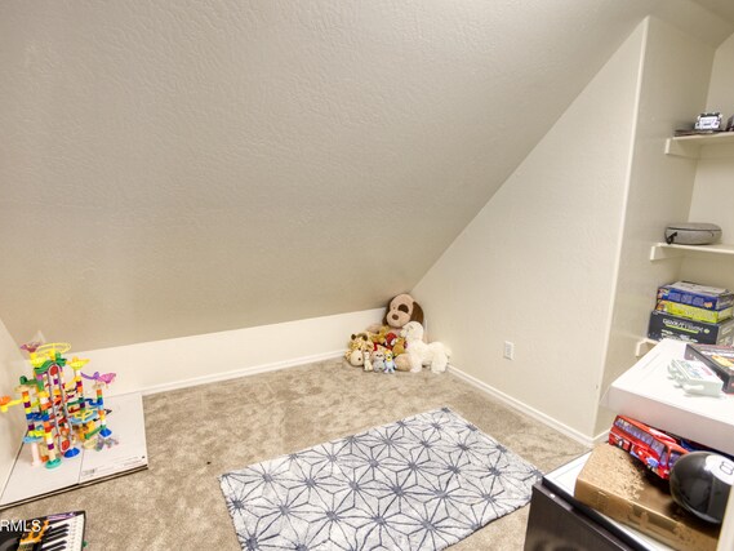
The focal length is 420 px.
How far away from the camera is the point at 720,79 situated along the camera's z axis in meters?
2.09

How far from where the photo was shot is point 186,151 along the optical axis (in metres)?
1.49

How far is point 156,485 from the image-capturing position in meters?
1.85

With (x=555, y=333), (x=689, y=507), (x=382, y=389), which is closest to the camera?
(x=689, y=507)

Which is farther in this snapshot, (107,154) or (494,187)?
(494,187)

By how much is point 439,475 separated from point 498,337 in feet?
3.24

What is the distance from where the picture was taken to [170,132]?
4.59 ft

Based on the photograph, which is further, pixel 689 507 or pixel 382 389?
pixel 382 389

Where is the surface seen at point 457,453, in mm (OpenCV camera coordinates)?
(454, 898, 2106)

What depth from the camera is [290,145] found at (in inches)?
63.8

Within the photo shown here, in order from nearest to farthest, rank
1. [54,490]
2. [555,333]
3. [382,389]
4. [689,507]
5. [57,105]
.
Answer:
1. [689,507]
2. [57,105]
3. [54,490]
4. [555,333]
5. [382,389]

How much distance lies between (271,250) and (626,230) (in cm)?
174

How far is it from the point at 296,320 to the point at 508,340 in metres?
1.50

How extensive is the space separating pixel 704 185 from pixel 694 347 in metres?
1.68

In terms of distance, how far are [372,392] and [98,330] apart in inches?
65.8

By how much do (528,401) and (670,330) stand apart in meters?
0.82

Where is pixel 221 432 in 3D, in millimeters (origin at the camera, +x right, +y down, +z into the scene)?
(-800, 862, 2270)

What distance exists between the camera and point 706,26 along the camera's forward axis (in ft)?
6.28

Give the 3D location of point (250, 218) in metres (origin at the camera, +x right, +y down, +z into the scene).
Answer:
(-0.55, -0.27, 1.95)

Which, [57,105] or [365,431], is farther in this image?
[365,431]

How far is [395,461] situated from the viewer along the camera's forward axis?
205 cm

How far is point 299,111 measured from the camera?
1.50 metres

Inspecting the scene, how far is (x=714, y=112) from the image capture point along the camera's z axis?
2.00 meters
